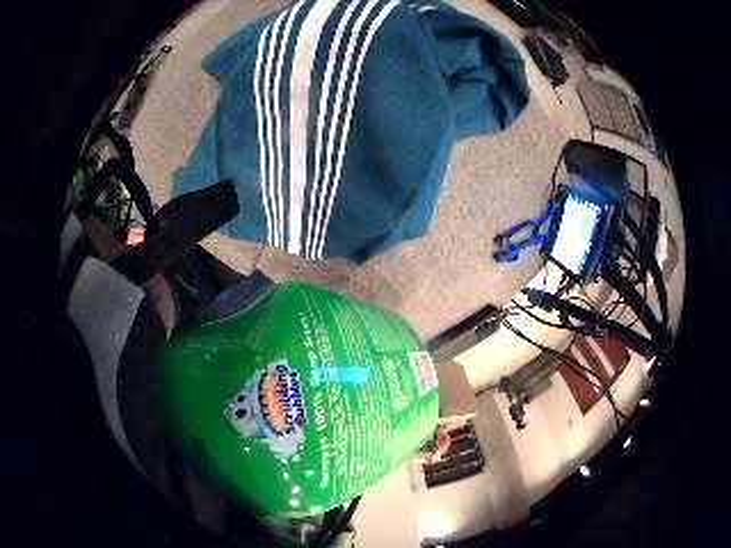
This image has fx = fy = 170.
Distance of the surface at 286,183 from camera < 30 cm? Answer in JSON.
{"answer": true}
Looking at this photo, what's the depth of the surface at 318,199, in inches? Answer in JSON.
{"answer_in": 4.8}
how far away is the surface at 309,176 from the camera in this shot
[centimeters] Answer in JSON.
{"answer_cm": 10.8}
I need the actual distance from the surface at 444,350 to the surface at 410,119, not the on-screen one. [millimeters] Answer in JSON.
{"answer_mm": 331}
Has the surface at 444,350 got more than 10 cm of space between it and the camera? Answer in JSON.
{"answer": true}
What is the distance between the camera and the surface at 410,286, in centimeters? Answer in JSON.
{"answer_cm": 22.8}
